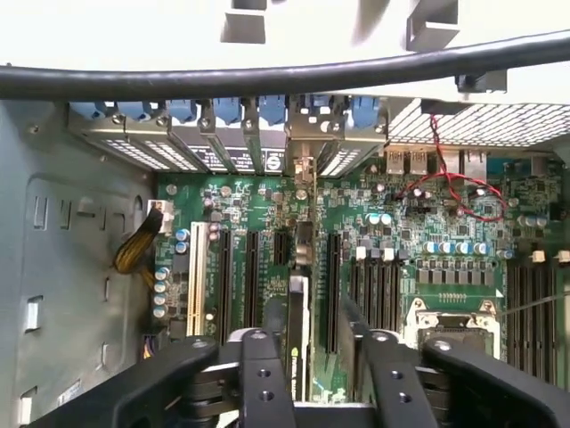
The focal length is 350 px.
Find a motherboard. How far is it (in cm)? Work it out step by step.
Position in the image: (428, 271)
Opposite edges: (154, 294), (557, 266)
Apparent size = sqrt((557 - 154)**2 + (294 - 266)**2) = 404 px
Real size ~ 31.2 cm
Distance from the camera = focal length * real size / apparent size = 350 * 31.2 / 404 = 27.0 cm
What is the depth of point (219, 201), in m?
0.273
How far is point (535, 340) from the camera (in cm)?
27.2
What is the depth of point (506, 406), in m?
0.080
